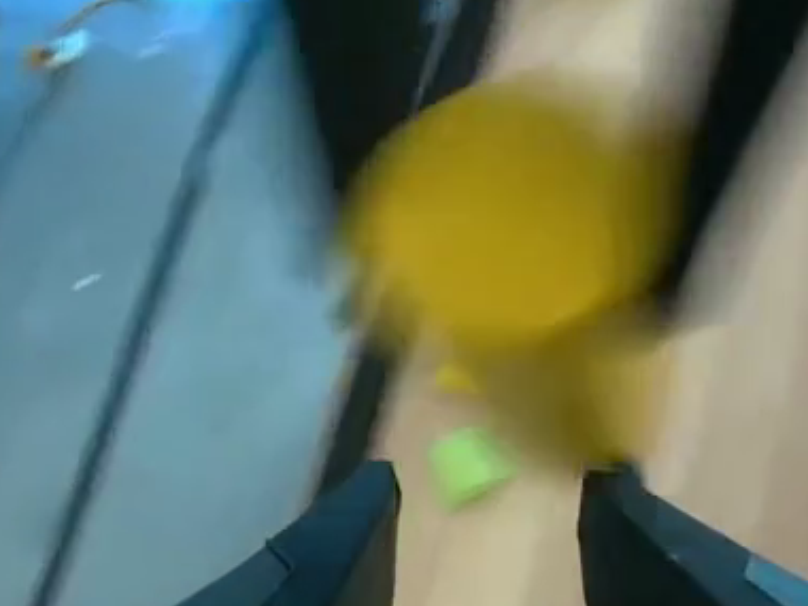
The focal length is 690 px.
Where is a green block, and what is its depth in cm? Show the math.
Position in the image: (473, 466)
Edge pixels: (437, 479), (498, 449)
Apparent size = √((498 - 437)² + (479 - 449)²) = 68 px
Physical size ≈ 3.3 cm
Depth = focal length · physical size / apparent size = 690 · 3.3 / 68 = 33.5 cm
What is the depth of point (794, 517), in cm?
28.1
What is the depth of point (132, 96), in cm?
205.3
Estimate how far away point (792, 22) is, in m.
0.05
